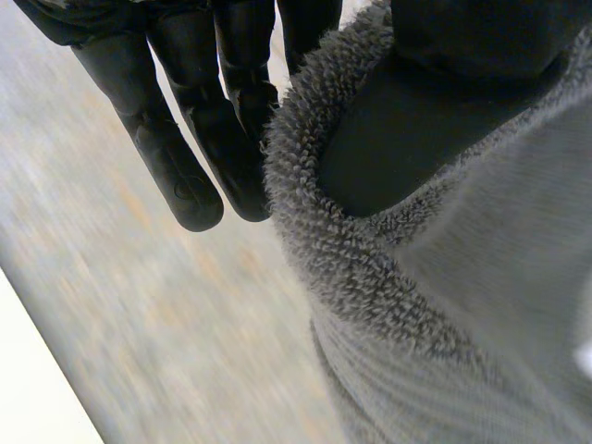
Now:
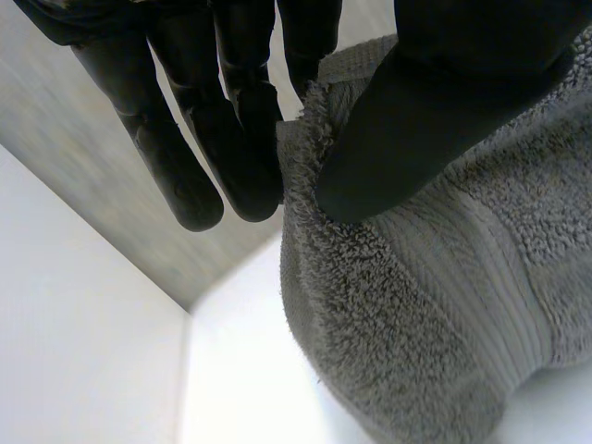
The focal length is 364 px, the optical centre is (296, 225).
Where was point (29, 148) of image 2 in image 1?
out of view
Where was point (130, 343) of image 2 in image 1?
out of view
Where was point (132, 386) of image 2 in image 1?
out of view
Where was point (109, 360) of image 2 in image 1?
out of view
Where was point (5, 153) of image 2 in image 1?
out of view
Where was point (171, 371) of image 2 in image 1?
out of view
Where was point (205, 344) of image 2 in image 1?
out of view
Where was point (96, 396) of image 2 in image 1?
out of view
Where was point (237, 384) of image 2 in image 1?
out of view
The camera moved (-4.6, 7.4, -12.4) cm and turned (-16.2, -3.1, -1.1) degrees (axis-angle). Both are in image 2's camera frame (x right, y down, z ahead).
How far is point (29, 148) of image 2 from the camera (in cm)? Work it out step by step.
Match in image 1: out of view, so can't triangulate
Estimated depth ~ 63.7 cm
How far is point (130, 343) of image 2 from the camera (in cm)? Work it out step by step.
Match in image 1: out of view, so can't triangulate
Estimated depth ~ 54.7 cm
